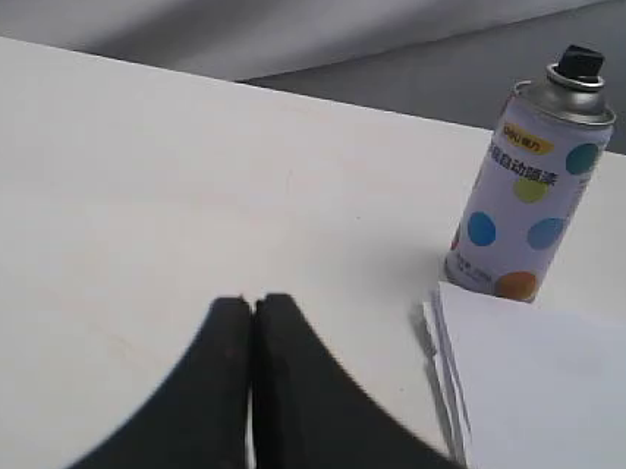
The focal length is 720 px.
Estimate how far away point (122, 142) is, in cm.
52.9
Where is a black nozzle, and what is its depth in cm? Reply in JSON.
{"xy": [579, 63], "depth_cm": 39.4}
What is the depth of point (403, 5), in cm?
82.5
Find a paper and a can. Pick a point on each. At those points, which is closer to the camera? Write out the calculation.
Paper: at (587, 415), depth ≈ 35.8 cm
Can: at (553, 129), depth ≈ 39.9 cm
Depths: 35.8 < 39.9
Answer: paper
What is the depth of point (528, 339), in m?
0.401
